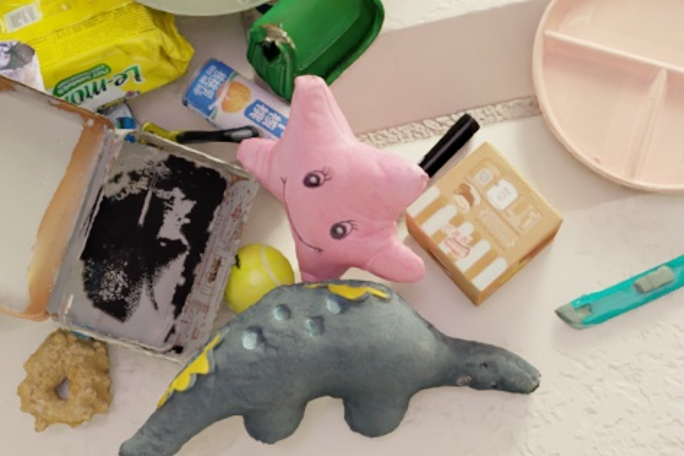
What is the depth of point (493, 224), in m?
1.089
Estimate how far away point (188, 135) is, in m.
1.174
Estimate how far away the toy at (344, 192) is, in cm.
110.1
